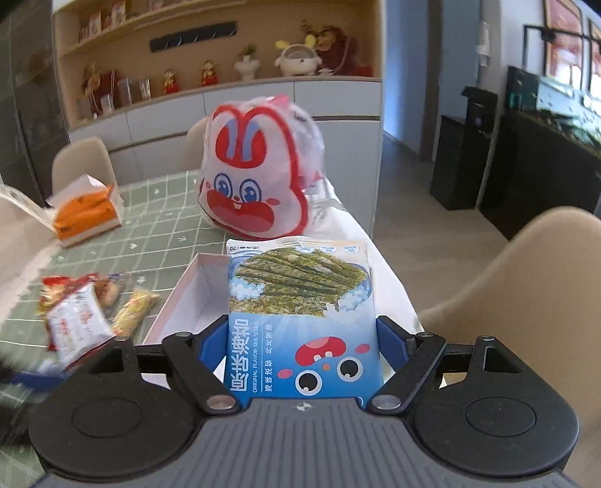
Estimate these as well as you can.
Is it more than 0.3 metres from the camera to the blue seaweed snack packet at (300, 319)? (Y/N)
N

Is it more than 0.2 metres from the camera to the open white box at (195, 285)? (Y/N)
Y

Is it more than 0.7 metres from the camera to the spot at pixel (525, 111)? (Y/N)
Y

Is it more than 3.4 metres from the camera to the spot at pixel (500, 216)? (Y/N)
N

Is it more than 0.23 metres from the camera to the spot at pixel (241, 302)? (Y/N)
N

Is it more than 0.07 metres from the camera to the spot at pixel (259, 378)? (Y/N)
Y

